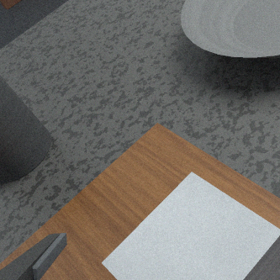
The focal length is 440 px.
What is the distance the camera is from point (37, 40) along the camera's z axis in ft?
1.398

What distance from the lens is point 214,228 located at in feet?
0.505

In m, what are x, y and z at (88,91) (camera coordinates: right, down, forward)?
(-0.036, -0.036, 0.335)

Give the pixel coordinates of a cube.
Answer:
(207, 262)

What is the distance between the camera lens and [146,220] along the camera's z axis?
0.170 metres

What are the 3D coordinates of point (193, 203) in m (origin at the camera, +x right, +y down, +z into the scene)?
(0.020, 0.023, 0.165)

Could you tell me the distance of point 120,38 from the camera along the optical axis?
1.210ft

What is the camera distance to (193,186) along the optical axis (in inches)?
6.71

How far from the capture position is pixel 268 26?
290 millimetres

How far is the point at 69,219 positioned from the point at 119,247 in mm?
94

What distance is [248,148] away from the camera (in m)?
0.233

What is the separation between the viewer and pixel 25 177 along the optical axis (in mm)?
298
